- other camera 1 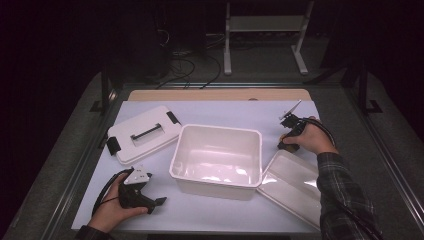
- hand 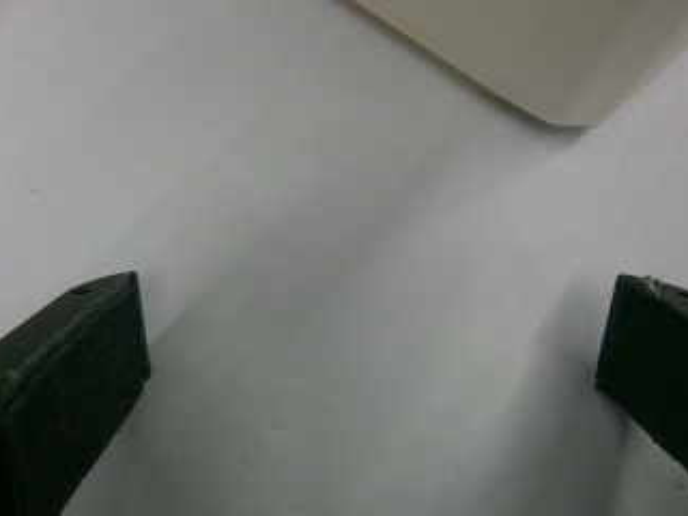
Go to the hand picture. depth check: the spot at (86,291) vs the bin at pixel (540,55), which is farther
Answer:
bin at pixel (540,55)
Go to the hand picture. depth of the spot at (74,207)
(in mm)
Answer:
113
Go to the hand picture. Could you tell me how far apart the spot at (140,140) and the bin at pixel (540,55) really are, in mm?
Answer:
101
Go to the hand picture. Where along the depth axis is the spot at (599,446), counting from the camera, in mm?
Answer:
95
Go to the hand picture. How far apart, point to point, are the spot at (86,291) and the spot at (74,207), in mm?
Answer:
48
